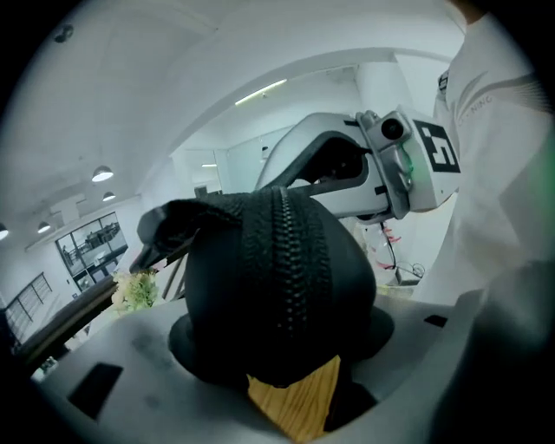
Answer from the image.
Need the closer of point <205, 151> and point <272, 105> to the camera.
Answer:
point <272, 105>
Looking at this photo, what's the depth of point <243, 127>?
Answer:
about 9.4 feet
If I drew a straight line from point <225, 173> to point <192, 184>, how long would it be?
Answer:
about 3.7 feet
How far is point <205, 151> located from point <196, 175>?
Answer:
about 2.3 feet
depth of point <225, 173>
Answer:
about 11.5 feet
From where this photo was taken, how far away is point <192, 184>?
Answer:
about 8.4 feet
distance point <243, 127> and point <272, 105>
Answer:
about 3.1 feet
